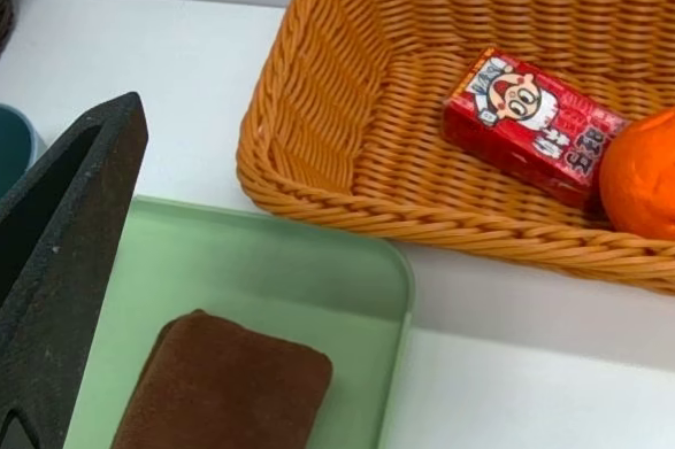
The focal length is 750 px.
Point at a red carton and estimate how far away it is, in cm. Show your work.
Location: (523, 122)
Edge pixels: (508, 174), (558, 79)
Size in the image = sqrt((558 - 508)^2 + (174 - 79)^2) = 107 px
True size ≈ 5.7 cm
Depth = focal length * true size / size in the image = 750 * 5.7 / 107 = 40.0 cm
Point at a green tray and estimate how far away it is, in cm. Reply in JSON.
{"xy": [314, 285], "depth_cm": 39.2}
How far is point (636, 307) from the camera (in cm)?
37.2
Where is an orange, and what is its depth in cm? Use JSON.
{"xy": [661, 173], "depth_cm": 32.1}
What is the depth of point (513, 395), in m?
0.353
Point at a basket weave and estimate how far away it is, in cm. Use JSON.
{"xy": [661, 15], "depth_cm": 41.0}
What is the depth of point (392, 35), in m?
0.455
